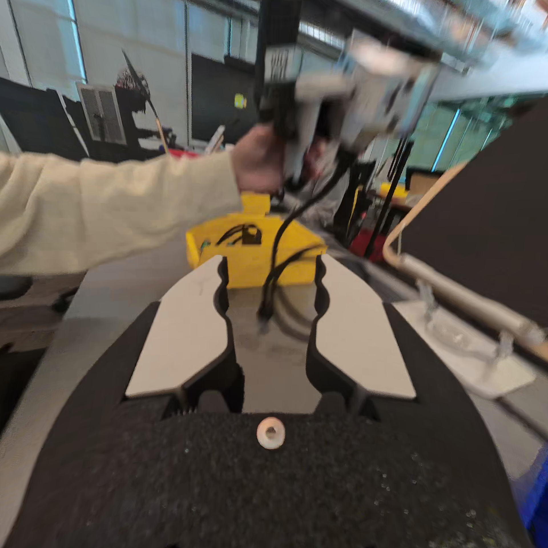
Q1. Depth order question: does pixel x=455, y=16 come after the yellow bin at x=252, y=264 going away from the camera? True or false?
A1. True.

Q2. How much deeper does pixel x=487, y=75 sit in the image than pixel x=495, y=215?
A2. Around 3.69 m.

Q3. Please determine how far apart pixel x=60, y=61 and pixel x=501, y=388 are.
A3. Around 5.94 m.

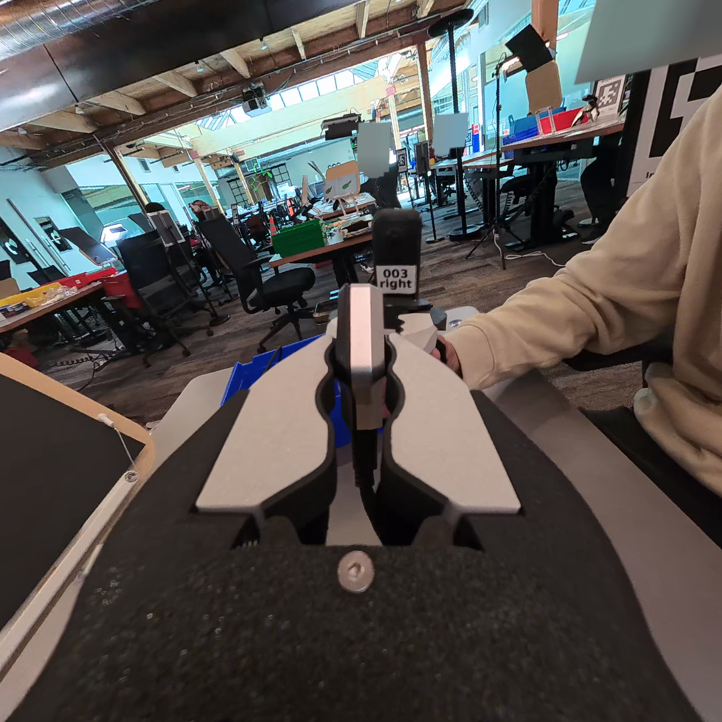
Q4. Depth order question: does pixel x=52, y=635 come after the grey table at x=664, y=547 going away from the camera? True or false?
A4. True.

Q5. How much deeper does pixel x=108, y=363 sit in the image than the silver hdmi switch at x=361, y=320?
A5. Around 3.09 m.

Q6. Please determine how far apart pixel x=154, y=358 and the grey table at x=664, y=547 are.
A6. Around 3.58 m.

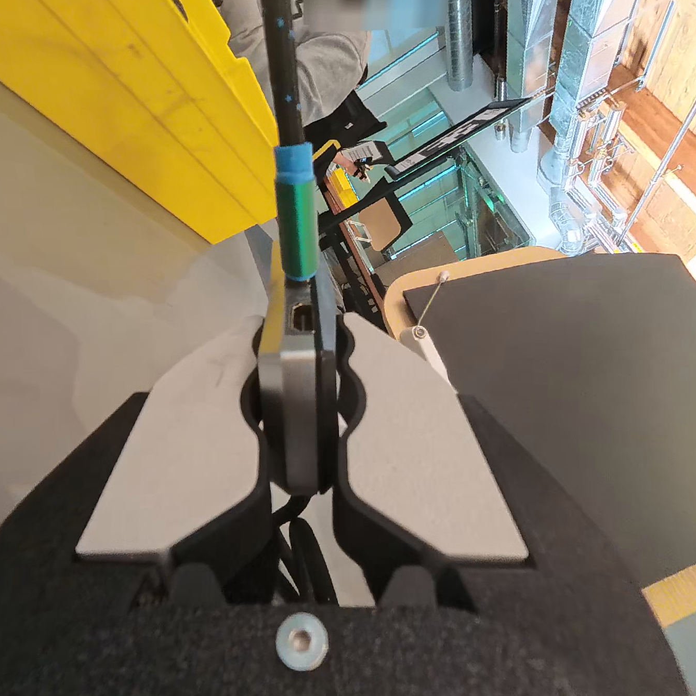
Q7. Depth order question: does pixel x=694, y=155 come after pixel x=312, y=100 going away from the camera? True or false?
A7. True.

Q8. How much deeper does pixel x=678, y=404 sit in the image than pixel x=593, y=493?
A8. Around 0.08 m.

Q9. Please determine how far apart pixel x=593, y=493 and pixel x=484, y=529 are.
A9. Around 0.35 m.

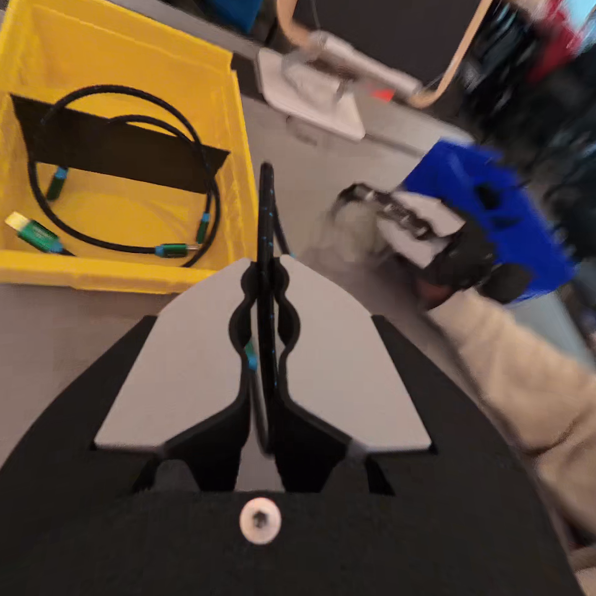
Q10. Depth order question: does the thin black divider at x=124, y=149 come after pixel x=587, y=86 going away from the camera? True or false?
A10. False.

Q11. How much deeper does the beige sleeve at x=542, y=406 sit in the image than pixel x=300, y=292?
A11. Around 0.41 m.

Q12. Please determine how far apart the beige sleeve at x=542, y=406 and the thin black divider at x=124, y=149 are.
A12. Around 0.63 m.

